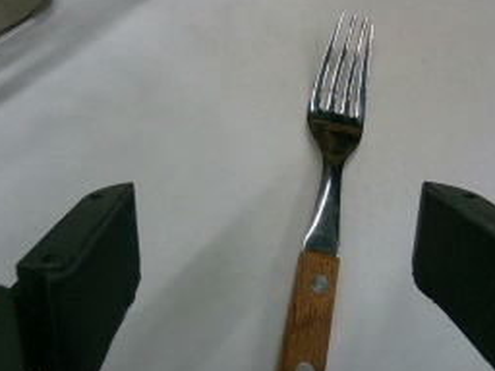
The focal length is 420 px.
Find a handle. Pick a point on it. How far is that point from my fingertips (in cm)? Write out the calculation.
Where the fingertips would meet: pixel (281, 204), depth ≈ 11.2 cm
Handle: pixel (304, 348), depth ≈ 12.6 cm
Forward = object depth − fingertip depth = 12.6 − 11.2 = 1.4 cm
Right of the fingertips ≈ 0.8 cm
Down from the fingertips ≈ 4.5 cm
Distance = √(forward² + right² + down²) = √(1.4² + 0.8² + 4.5²) = 4.8 cm
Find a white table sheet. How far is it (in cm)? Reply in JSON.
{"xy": [142, 89], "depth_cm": 16.9}
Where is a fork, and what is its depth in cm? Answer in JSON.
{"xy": [335, 114], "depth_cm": 17.4}
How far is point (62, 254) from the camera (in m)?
0.068
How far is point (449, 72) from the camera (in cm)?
19.5
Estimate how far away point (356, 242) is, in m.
0.154
